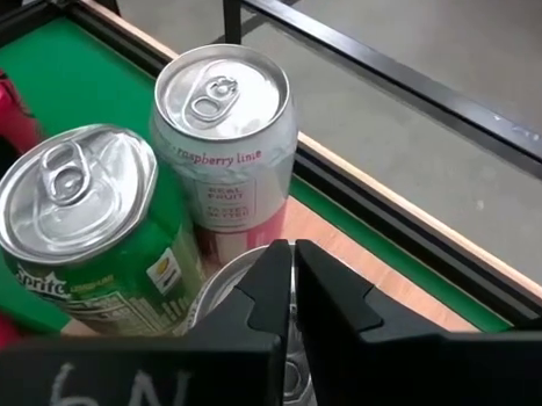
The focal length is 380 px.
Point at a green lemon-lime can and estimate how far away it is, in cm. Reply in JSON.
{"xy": [93, 231], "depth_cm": 11.7}
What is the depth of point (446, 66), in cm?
169.0
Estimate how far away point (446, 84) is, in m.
1.630
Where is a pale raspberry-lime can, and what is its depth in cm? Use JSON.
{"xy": [226, 151], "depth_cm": 14.2}
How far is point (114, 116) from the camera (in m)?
0.363
